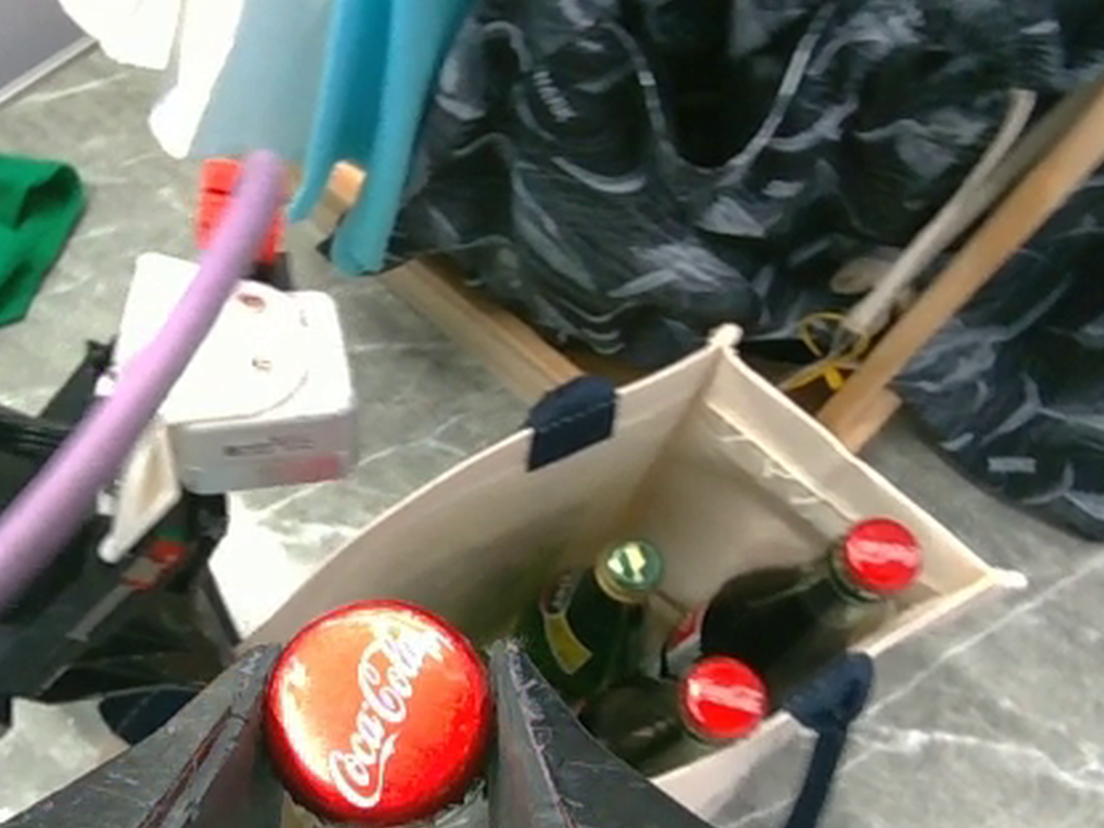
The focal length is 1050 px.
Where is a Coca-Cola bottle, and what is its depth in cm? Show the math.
Position in the image: (786, 619)
Edges: (760, 569), (832, 658)
Size in the image = √((832 - 760)² + (658 - 569)²) = 114 px
Real size ≈ 4.5 cm
Distance from the camera = focal length × real size / size in the image = 1050 × 4.5 / 114 = 41.4 cm
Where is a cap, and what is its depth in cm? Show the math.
Position in the image: (380, 707)
Edges: (266, 713), (492, 713)
Size in the image = 492 - 266 = 226 px
Real size ≈ 2.7 cm
Distance from the camera = focal length × real size / size in the image = 1050 × 2.7 / 226 = 12.5 cm
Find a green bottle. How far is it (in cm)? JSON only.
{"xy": [579, 632], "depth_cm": 50.6}
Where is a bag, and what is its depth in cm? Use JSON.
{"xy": [699, 460], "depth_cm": 47.7}
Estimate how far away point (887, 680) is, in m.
0.637
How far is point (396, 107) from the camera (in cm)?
44.5
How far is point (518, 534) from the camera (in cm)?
49.7
